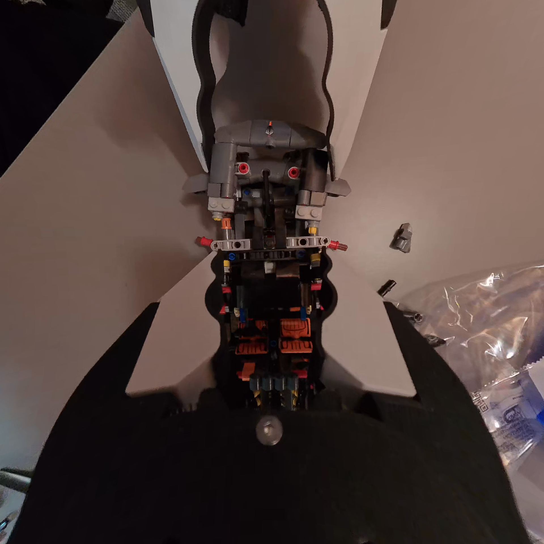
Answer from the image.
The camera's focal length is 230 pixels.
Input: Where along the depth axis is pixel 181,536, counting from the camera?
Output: 37 mm.
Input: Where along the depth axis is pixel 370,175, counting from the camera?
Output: 186 mm.
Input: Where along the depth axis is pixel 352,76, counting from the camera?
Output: 100 mm.
